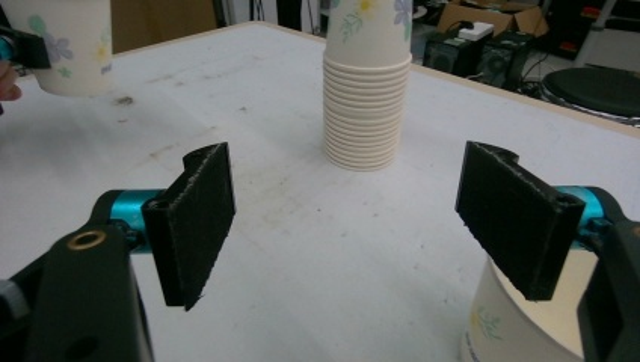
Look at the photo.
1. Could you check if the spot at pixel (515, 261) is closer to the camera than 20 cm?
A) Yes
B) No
A)
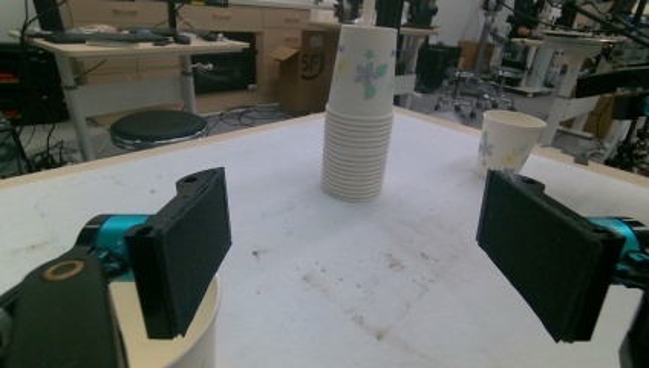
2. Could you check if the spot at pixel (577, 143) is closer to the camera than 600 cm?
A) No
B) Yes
B)
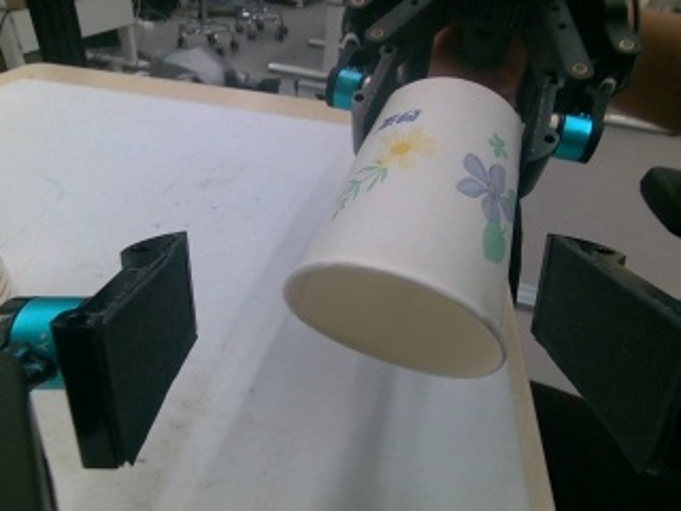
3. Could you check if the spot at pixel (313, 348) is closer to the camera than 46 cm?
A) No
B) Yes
B)
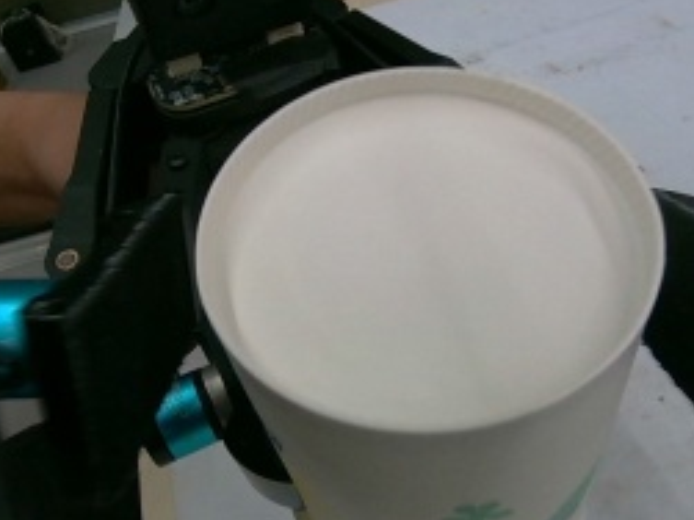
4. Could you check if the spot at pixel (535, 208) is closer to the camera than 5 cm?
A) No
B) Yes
A)
